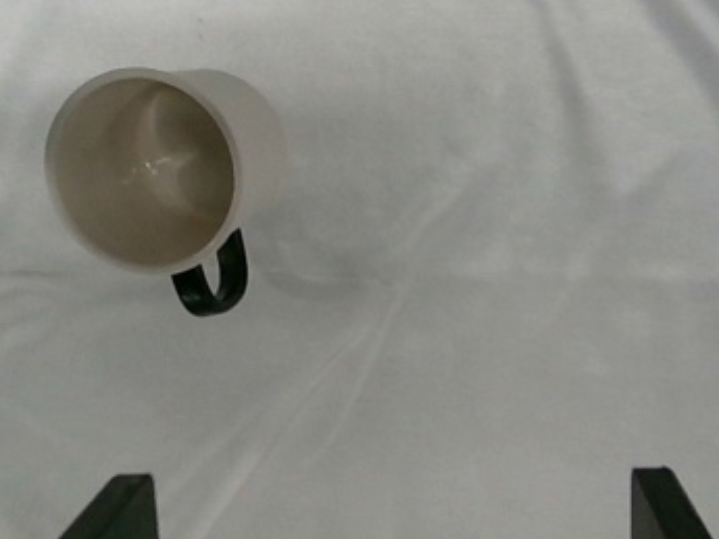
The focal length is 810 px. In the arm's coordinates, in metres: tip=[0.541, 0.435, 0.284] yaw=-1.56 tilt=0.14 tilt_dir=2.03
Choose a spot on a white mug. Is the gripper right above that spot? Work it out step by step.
White mug: pixel (161, 165)
Spot straight below the gripper: (490, 209)
Error right in the image ≈ -0.178 m
Error up in the image ≈ 0.025 m
Image right, in the arm's axes = (cos(yaw), sin(yaw)) = (cos(-1.56), sin(-1.56)) = (0.011, -1.000)
Image up, in the arm's axes = (-sin(yaw), cos(yaw)) = (1.000, 0.011)
Move = error right × image right + error up × image up = -0.178 × (0.011, -1.000) + 0.025 × (1.000, 0.011) = (0.023, 0.178) m
New position = tip + move = (0.541, 0.435) + (0.023, 0.178) = (0.564, 0.613) m
Distance to move = √(0.023² + 0.178²) = 0.179 m
Lined up (within 0.02 m)? 0.179 ≥ 0.02, so no
